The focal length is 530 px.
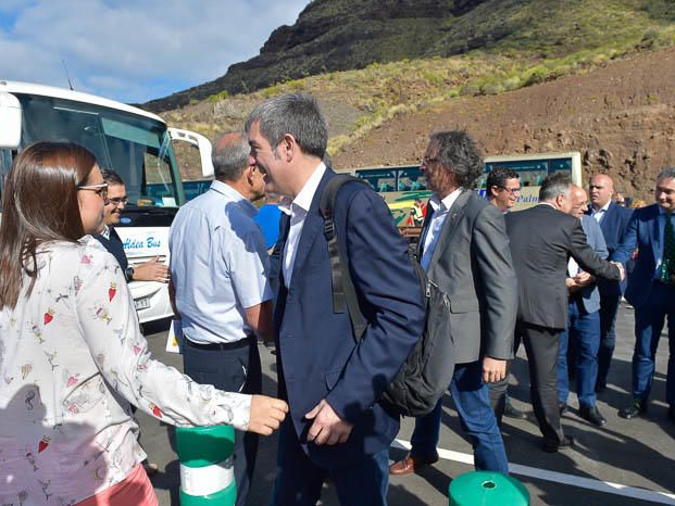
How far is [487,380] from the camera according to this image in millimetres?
2924

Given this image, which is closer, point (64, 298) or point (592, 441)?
point (64, 298)

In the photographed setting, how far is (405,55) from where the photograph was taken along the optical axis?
72.2 m

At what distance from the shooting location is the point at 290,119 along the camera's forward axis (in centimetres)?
190

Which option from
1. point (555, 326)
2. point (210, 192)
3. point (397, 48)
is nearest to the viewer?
point (210, 192)

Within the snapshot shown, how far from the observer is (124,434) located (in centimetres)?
166

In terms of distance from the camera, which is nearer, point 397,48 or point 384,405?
point 384,405

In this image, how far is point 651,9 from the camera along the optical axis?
165ft

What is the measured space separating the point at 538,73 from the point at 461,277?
118 feet

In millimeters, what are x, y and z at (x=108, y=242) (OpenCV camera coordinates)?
(-1578, -71, 3673)

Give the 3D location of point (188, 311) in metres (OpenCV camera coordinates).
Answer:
(-0.72, 0.28, 2.57)

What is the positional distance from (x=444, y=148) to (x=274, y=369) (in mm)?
3799

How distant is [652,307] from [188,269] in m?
3.91

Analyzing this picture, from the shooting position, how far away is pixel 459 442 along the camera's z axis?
419 cm

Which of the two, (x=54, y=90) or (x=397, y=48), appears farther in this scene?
(x=397, y=48)

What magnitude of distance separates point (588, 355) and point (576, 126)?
25684 mm

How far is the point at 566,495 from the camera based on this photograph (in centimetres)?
338

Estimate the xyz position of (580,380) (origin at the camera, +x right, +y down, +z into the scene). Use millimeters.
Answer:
(2100, 1101, 4616)

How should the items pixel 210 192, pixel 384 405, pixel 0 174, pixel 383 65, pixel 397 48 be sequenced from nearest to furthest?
pixel 384 405 < pixel 210 192 < pixel 0 174 < pixel 383 65 < pixel 397 48

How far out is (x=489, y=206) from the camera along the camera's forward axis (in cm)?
300

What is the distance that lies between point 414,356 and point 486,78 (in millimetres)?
43171

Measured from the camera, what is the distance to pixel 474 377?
3.03 m

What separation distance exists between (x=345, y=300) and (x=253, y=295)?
70 cm
